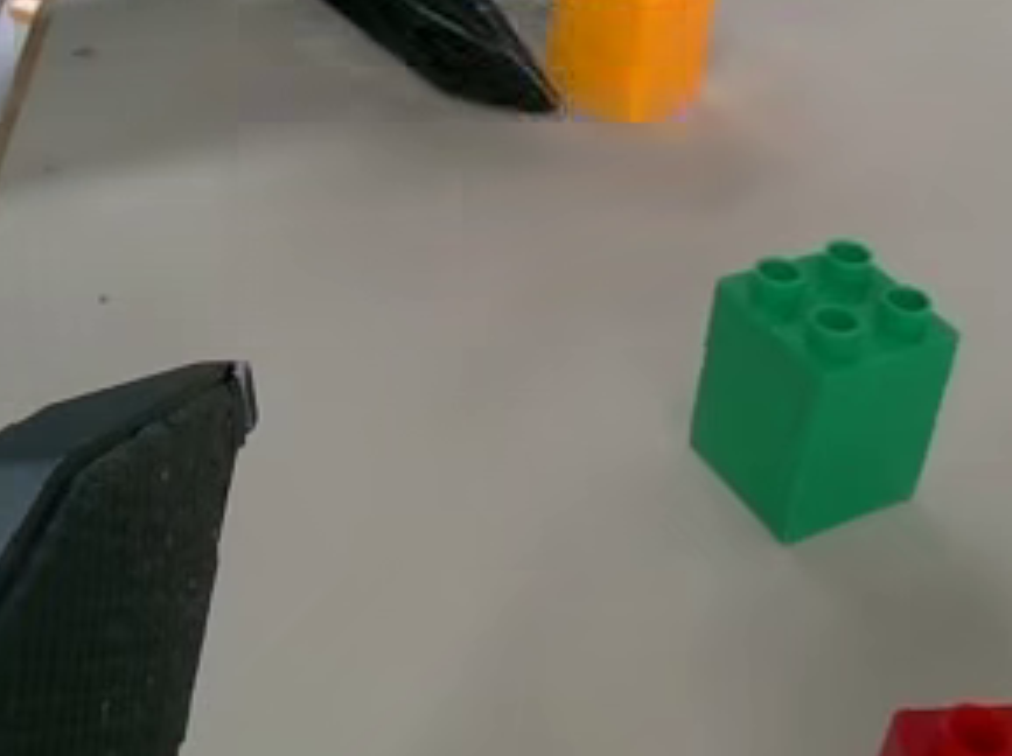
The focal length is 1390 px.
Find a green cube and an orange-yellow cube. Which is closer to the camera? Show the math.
Green cube: at (821, 358), depth ≈ 22.8 cm
Orange-yellow cube: at (635, 1), depth ≈ 35.5 cm
Compare the depths: 22.8 < 35.5
Closer: green cube
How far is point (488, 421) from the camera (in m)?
0.261
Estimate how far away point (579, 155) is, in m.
0.352
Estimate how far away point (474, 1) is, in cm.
35.9
